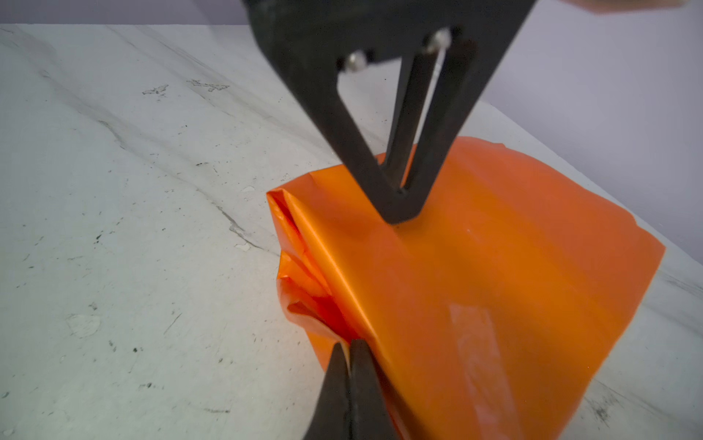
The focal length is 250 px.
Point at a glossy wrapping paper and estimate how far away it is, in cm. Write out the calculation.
Pixel: (489, 295)
Endpoints: (277, 188), (596, 371)
Apparent size = sqrt((596 - 277)^2 + (371 - 188)^2) = 368 px
Actual size: about 14.8 cm
Depth = focal length * actual size / apparent size = 250 * 14.8 / 368 = 10.1 cm
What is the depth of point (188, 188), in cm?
21.1
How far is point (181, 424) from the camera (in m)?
0.127
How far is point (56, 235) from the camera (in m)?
0.169
